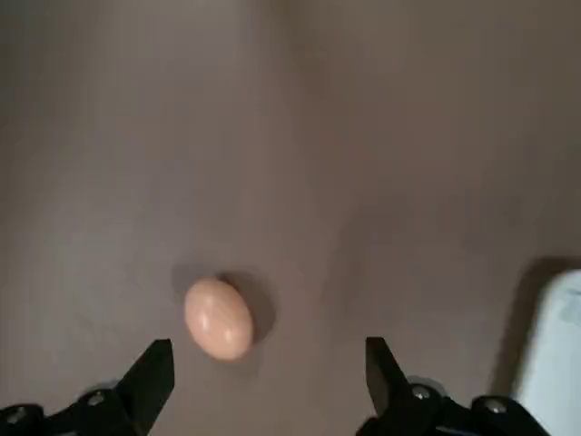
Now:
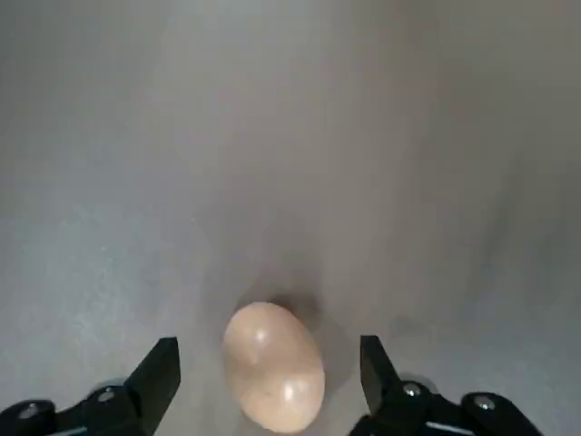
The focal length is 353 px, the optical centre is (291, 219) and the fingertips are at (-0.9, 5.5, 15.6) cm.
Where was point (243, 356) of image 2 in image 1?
[198, 315]
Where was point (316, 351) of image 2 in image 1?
[246, 308]
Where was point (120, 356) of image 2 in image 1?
[112, 331]
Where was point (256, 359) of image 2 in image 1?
[206, 316]
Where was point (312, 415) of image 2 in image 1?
[244, 348]
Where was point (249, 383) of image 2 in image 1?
[201, 330]
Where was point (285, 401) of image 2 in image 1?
[223, 340]
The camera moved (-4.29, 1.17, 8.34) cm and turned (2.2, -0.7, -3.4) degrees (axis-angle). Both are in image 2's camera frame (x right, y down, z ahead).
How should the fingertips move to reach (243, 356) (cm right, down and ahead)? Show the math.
In image 1: (198, 315)
Lens distortion: small
Corrected for the turn = (198, 315) rotated by (-2.2, 0.7, 3.4) degrees = (196, 324)
Disparity in x = 196 - 243 = -47 px
Pixels from centre = 196 - 291 = -95 px
Depth = (focal length * move right - pixels from centre * move ahead) / disparity = (353 * (-4.29) - (-95) * 8.34) / (-47) = (-1514.37 - (-792.3)) / (-47) = -722.07 / (-47) = 15.4 cm
Right of the camera = (x - centre x) * depth / focal length = (243 - 291) * 15.4 / 353 = -2.1 cm
Down from the camera = (y - centre y) * depth / focal length = (356 - 219) * 15.4 / 353 = 6.0 cm
Offset = (right, down, depth) - fingertips = (-2.1, 6.0, 15.4) - (-0.9, 5.5, 15.6) = (-1.2, 0.5, -0.2) cm
If I closed now, would that point be between the fingertips? yes
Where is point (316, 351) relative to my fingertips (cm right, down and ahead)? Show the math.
In image 1: (246, 308)
Lens distortion: small
Corrected for the turn = (246, 308) rotated by (-2.2, 0.7, 3.4) degrees = (244, 320)
Disparity in x = 244 - 316 = -72 px
Pixels from centre = 244 - 291 = -47 px
Depth = (focal length * move right - pixels from centre * move ahead) / disparity = (353 * (-4.29) - (-47) * 8.34) / (-72) = (-1514.37 - (-391.98)) / (-72) = -1122.39 / (-72) = 15.6 cm
Right of the camera = (x - centre x) * depth / focal length = (316 - 291) * 15.6 / 353 = 1.1 cm
Down from the camera = (y - centre y) * depth / focal length = (351 - 219) * 15.6 / 353 = 5.8 cm
Offset = (right, down, depth) - fingertips = (1.1, 5.8, 15.6) - (-0.9, 5.5, 15.6) = (2.0, 0.3, 0.0) cm
If I closed now, would that point be between the fingertips? yes
